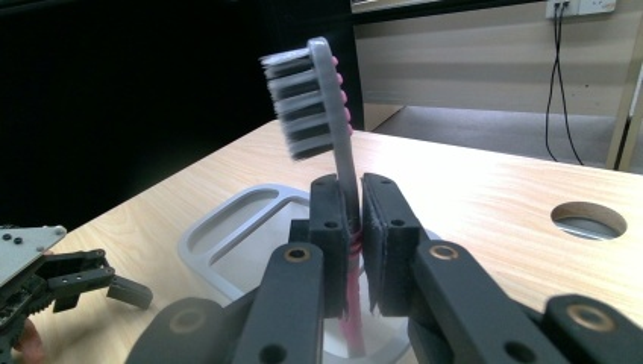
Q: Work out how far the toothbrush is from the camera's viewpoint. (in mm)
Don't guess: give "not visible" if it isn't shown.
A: 92 millimeters.
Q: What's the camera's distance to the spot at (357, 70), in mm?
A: 1393 millimeters.
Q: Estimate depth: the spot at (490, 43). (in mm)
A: 1303 millimeters.
